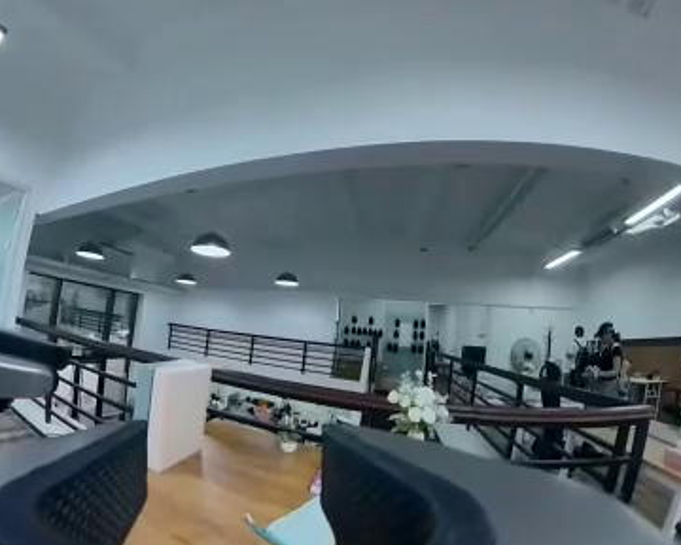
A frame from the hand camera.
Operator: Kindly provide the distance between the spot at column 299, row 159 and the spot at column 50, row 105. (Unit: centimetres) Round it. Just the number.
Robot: 302
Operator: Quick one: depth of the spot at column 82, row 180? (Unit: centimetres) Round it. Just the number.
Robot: 176
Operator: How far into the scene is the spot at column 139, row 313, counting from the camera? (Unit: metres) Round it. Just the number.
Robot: 6.01
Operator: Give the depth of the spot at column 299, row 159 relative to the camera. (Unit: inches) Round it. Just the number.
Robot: 58
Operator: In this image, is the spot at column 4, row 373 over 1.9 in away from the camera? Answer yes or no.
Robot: Yes
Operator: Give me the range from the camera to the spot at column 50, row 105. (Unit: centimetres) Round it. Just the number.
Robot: 174
